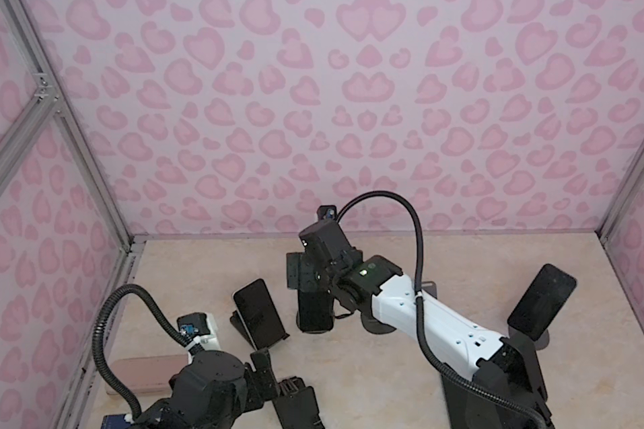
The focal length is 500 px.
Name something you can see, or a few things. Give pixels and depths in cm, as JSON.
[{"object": "black folding stand, front", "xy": [297, 423], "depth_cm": 89.5}]
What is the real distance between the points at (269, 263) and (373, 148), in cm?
36.0
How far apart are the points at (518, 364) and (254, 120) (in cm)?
70.4
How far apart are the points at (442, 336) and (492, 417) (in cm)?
11.1
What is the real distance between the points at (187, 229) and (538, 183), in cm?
84.5
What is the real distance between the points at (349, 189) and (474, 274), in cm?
34.9
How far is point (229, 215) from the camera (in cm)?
121.9
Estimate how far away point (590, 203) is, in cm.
121.2
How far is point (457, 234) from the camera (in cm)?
124.7
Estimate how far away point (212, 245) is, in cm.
122.6
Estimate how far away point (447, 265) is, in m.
1.180
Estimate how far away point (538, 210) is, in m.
1.219
